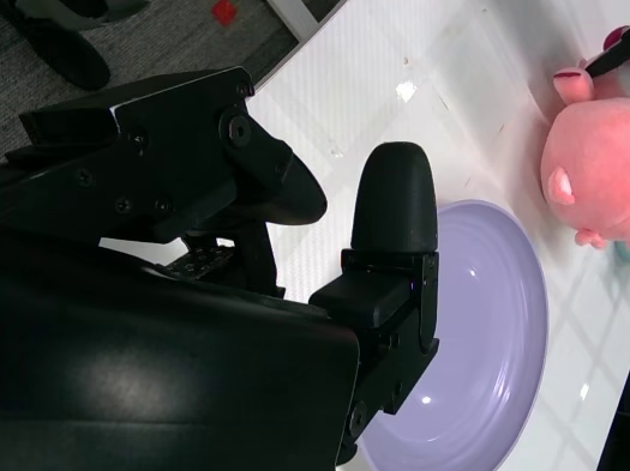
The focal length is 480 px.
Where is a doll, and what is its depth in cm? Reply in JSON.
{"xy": [617, 167], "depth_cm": 34.5}
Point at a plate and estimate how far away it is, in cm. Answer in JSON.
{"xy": [497, 336], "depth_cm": 39.0}
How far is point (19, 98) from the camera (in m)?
0.752
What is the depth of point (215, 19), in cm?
94.3
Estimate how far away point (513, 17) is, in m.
0.393
